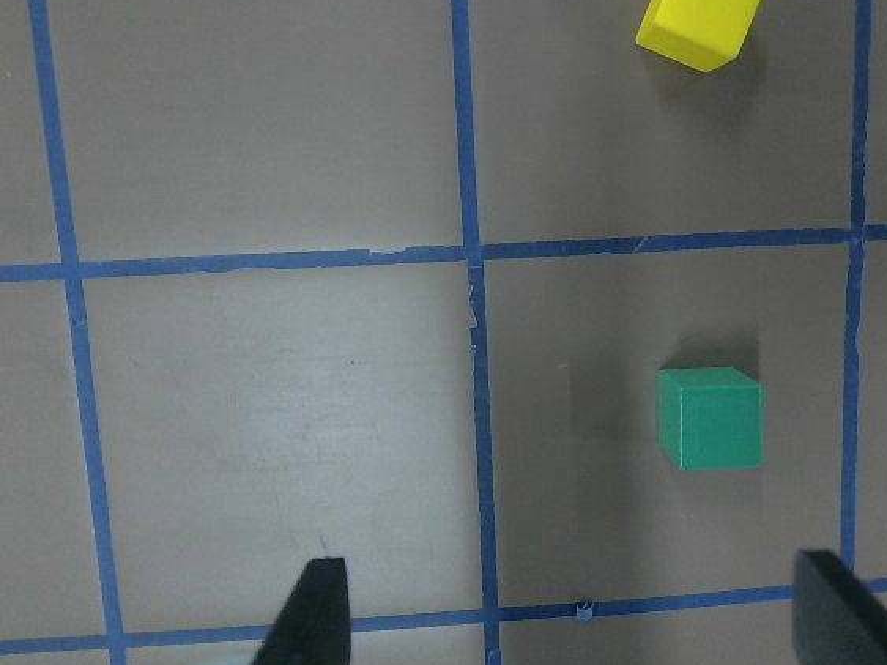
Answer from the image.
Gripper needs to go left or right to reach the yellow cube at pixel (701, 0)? right
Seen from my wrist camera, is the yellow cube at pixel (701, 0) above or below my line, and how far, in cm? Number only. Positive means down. -19.3
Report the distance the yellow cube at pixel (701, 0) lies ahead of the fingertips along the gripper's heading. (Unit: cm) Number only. 24.9
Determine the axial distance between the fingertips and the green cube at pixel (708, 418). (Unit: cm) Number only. 25.4
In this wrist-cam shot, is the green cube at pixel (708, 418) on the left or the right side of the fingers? right
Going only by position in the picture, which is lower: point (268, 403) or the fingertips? the fingertips
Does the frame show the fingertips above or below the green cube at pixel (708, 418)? below
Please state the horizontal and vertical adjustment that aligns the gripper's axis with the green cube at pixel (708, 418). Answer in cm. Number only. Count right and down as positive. [9.9, 3.4]
